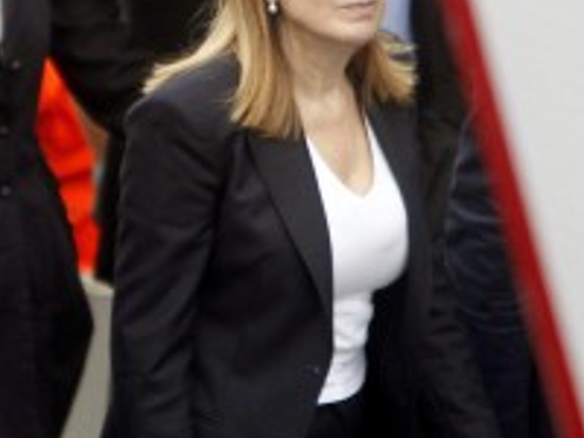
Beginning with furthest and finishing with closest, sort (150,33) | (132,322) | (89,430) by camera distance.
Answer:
1. (89,430)
2. (150,33)
3. (132,322)

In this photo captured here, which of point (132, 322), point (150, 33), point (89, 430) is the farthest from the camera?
point (89, 430)

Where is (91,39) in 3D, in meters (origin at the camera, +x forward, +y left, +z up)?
(12.84, 0.46, 0.41)

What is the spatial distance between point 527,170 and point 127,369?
6.28 meters

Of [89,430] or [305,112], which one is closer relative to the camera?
[305,112]

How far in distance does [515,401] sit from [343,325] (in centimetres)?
86

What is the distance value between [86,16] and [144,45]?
196mm

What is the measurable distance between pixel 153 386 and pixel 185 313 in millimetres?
143

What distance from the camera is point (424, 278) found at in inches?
408

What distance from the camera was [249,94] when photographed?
10.1 meters

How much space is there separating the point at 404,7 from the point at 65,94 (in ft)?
7.48

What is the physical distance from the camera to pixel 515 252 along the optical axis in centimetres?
394

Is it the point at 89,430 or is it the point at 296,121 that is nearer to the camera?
the point at 296,121

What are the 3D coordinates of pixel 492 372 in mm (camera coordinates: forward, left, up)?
(10955, -390, -299)

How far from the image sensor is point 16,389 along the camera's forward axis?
1095 cm

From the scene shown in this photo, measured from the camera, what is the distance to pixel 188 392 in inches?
399

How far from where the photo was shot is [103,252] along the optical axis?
46.0 ft

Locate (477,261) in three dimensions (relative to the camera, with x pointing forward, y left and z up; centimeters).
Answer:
(1096, -36, -8)

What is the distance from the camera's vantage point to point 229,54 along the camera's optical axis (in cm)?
1033

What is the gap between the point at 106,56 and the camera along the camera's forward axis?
42.1 feet

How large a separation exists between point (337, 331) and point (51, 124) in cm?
477

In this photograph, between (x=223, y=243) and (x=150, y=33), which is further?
(x=150, y=33)

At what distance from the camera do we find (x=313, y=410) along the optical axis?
10054mm
